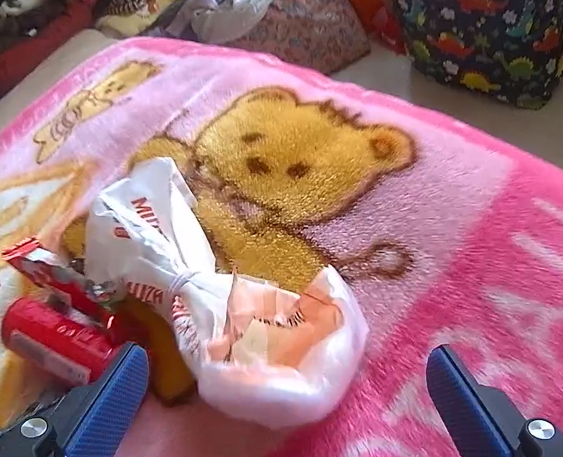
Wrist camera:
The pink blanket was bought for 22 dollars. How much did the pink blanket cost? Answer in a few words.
22 dollars
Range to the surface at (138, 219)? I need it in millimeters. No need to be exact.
189 mm.
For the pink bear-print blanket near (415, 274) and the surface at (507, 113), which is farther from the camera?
The surface at (507, 113), I'd say.
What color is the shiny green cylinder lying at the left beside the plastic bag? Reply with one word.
Red
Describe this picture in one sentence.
A tied white plastic bag with red lettering lies on a pink blanket with a teddy bear design, next to a red cylinder and a red wrapper, with blue gripper fingers at the bottom corners.
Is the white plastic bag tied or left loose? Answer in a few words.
Tied around the middle
